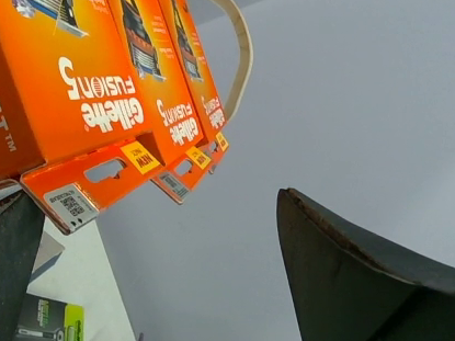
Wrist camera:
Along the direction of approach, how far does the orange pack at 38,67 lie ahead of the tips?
4 centimetres
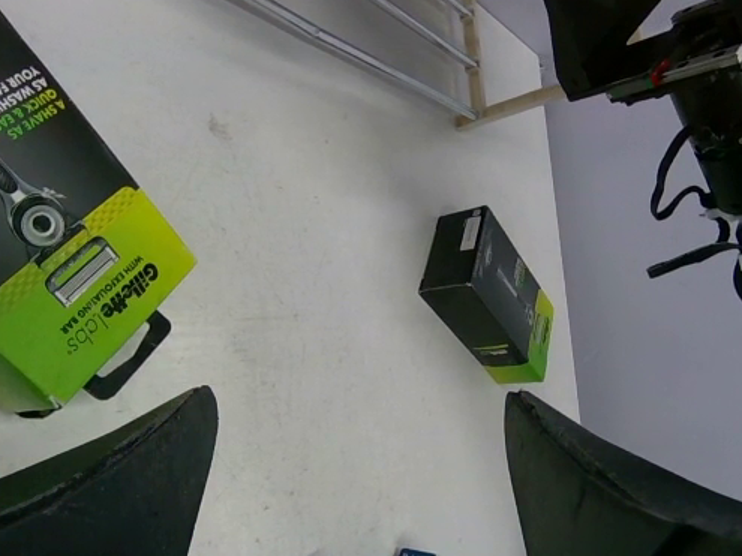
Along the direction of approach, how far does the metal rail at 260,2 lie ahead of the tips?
35 centimetres
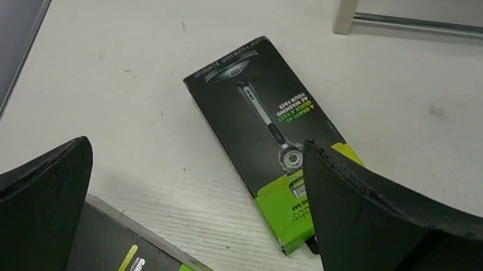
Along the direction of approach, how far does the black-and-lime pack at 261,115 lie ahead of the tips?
14 centimetres
